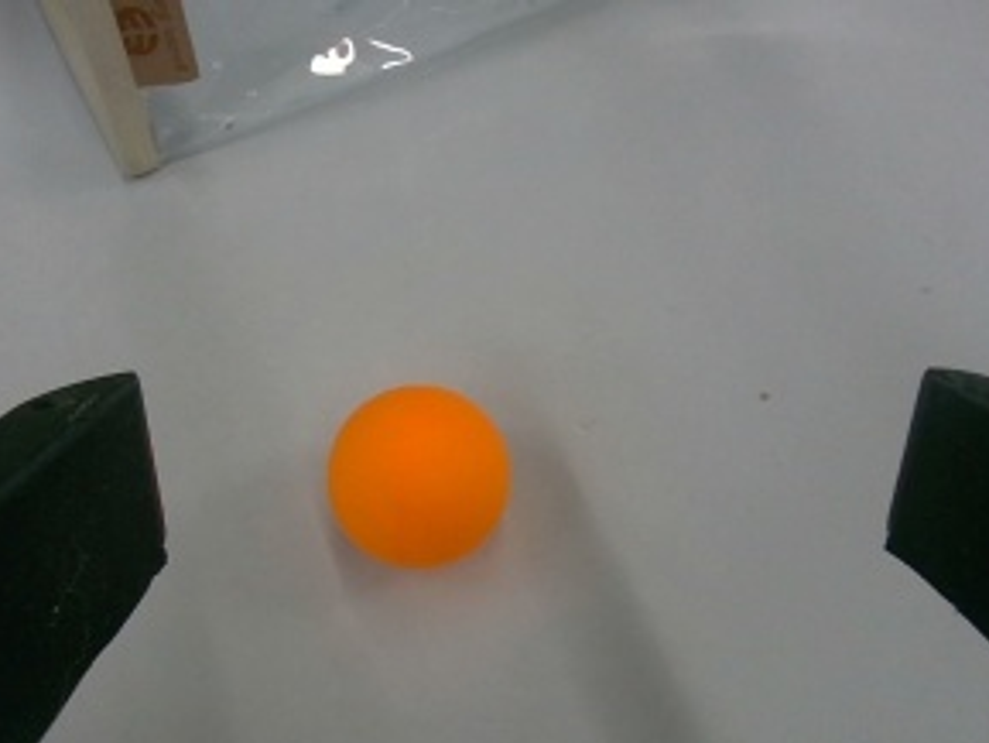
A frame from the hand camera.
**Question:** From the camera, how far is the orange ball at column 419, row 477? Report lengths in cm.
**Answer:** 15.0

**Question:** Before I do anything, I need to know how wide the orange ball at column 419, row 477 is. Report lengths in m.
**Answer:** 0.038

